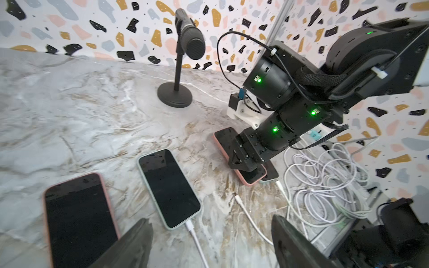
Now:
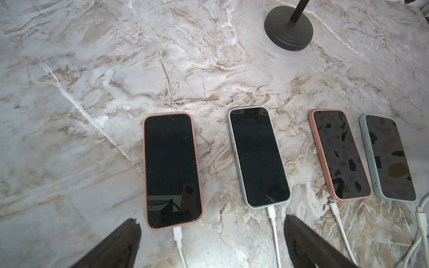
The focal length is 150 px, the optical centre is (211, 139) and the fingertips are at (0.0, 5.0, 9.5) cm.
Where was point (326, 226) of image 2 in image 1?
[234, 218]
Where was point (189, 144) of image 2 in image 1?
[100, 199]
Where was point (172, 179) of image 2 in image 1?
[84, 238]
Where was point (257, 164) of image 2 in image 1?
[170, 193]
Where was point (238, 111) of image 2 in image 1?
[146, 158]
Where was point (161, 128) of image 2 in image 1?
[66, 195]
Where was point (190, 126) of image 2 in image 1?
[100, 183]
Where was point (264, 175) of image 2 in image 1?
[177, 199]
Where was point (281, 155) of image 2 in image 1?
[188, 180]
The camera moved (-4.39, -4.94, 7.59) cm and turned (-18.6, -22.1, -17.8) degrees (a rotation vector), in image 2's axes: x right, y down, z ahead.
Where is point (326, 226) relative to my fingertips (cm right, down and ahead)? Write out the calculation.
In image 1: (234, 218)
Lens distortion: small
Corrected for the turn = (234, 218) rotated by (18.6, 22.1, 17.8) degrees = (274, 180)
Disparity in x = 274 - 326 = -52 px
Pixels from centre = 274 - 211 = 63 px
Depth = (focal length * move right - pixels from centre * move ahead) / disparity = (150 * (-4.39) - 63 * 7.59) / (-52) = (-658.5 - 478.17) / (-52) = -1136.67 / (-52) = 21.9 cm
Right of the camera: about 16.7 cm
Down from the camera: about 11.9 cm
Offset = (right, down, depth) - fingertips = (16.7, 11.9, 21.9) - (0.0, 5.0, 9.5) = (16.7, 6.9, 12.4) cm
Between the fingers? no
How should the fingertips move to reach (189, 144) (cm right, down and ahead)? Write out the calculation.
In image 1: (100, 199)
Lens distortion: small, but non-square pixels can throw off triangulation
Estimated depth: about 22.0 cm
Right of the camera = (x - centre x) * depth / focal length = (189 - 211) * 22.0 / 150 = -3.2 cm
Down from the camera = (y - centre y) * depth / focal length = (144 - 139) * 22.0 / 150 = 0.7 cm
Offset = (right, down, depth) - fingertips = (-3.2, 0.7, 22.0) - (0.0, 5.0, 9.5) = (-3.2, -4.3, 12.5) cm
Between the fingers? no
